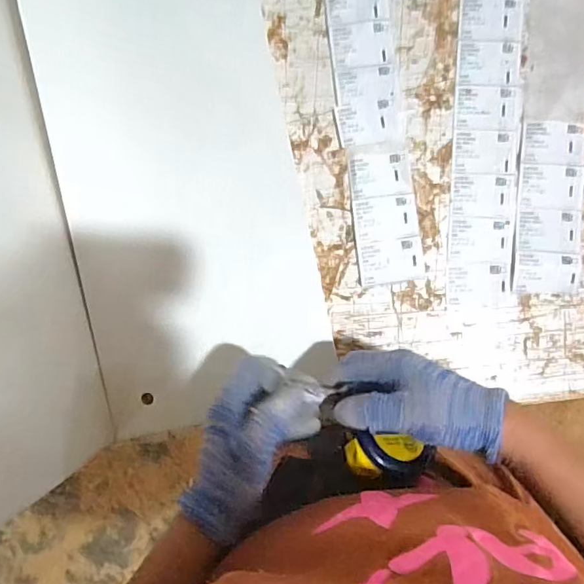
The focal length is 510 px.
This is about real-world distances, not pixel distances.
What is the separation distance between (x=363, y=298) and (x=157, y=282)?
19.3 cm

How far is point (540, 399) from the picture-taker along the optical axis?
18.62 inches

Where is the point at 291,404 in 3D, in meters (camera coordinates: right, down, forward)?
(0.000, 0.078, 0.349)

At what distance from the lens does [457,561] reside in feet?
0.72

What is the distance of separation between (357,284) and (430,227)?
0.290ft

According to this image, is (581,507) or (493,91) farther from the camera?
(493,91)

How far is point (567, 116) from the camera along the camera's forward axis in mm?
469

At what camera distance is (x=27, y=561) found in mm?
1313

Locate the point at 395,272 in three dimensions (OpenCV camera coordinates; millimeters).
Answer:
(99, -18, 478)

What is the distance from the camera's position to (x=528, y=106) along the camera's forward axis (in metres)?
0.47

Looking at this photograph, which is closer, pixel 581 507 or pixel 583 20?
pixel 581 507

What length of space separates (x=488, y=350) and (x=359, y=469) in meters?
0.20

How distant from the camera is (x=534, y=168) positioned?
0.47m

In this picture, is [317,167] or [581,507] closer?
[581,507]

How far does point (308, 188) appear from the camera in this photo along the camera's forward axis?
1.594 feet

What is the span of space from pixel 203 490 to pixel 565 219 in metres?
0.40

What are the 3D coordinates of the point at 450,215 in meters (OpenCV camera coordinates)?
(0.152, -0.073, 0.478)

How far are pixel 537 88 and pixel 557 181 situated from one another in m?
0.09

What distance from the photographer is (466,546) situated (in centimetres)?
22.8

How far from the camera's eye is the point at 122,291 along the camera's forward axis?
1.550 feet

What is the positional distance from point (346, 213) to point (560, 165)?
0.673 feet
